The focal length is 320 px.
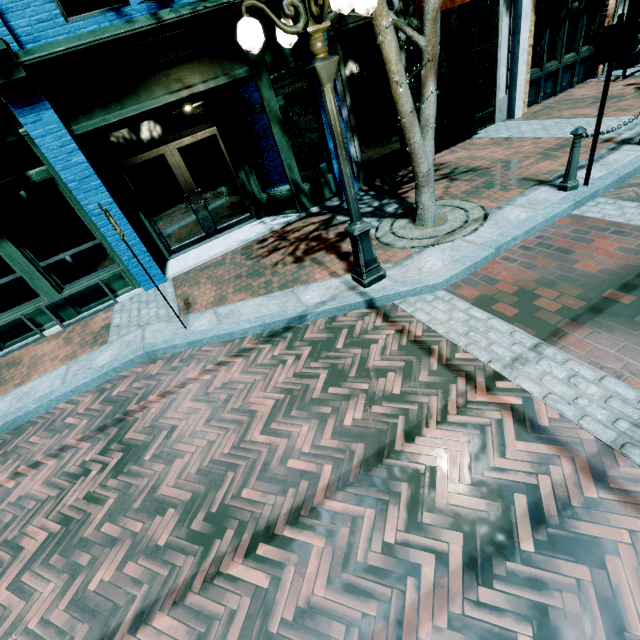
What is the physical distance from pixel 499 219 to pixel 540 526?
14.3 ft

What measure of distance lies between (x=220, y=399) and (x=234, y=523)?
4.88ft

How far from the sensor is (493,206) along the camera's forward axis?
5465 millimetres

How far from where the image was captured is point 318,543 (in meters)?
2.39

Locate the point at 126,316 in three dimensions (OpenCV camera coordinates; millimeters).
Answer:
(-3718, -67, 6148)

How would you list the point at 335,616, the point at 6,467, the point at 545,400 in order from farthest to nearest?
the point at 6,467 > the point at 545,400 > the point at 335,616

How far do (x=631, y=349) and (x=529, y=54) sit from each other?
32.0 ft

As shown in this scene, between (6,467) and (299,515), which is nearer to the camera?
(299,515)

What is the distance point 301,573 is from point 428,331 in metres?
2.65

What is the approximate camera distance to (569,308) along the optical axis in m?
3.43

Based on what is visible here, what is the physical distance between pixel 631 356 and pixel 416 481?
2222mm

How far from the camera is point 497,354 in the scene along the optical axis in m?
3.24

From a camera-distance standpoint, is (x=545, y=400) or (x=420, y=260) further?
(x=420, y=260)

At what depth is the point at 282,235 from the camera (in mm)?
7211

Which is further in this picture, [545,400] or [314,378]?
[314,378]

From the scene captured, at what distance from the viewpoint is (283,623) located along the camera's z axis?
210cm

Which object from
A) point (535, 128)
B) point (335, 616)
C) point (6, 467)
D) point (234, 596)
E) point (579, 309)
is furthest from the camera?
point (535, 128)

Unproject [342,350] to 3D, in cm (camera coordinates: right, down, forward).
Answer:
(28, 38, 394)

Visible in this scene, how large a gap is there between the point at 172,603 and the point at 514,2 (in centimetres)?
1271

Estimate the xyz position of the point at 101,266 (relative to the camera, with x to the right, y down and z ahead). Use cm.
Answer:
(-452, -111, 662)

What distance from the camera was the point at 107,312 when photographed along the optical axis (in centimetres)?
664

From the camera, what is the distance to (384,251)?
5.31 meters

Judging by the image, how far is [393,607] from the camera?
2.01m
